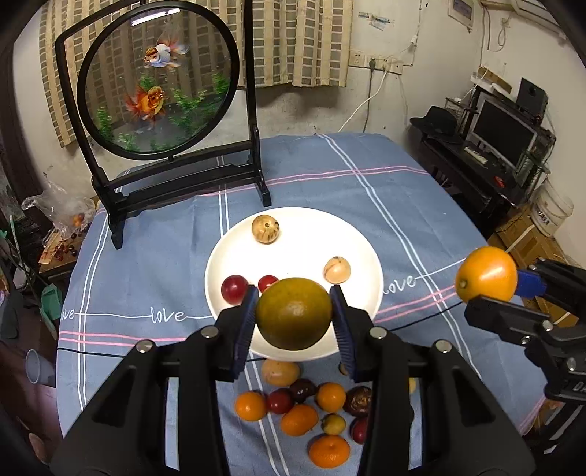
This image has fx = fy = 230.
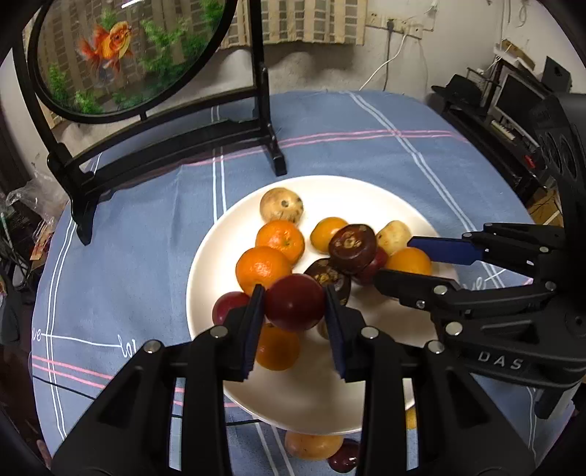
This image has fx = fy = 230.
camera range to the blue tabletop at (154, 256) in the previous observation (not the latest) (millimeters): 351
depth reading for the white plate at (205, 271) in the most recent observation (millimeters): 196
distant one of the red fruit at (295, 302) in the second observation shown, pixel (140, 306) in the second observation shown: pixel (140, 306) in the second observation shown
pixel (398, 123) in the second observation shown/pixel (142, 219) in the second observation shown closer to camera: pixel (142, 219) in the second observation shown
